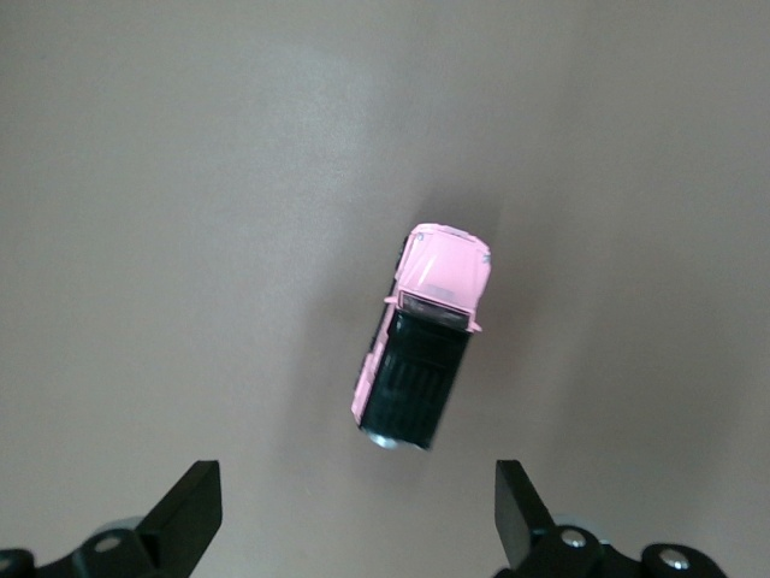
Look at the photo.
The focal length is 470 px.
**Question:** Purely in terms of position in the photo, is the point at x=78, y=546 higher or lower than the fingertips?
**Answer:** Lower

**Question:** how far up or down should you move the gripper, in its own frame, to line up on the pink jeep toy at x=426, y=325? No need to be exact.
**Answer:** Up: 4 cm

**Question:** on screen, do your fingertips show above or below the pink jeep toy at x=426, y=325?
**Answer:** Below

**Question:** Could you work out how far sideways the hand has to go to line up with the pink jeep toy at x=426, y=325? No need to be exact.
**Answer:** Right: 3 cm

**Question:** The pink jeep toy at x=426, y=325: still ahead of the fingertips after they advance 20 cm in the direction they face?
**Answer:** No

